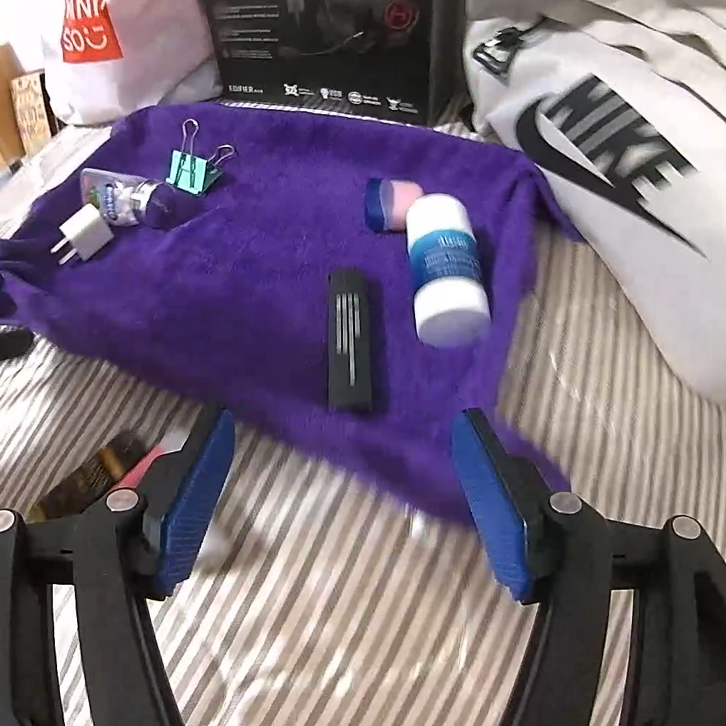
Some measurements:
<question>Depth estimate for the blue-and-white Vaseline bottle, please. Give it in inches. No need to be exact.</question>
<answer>7</answer>
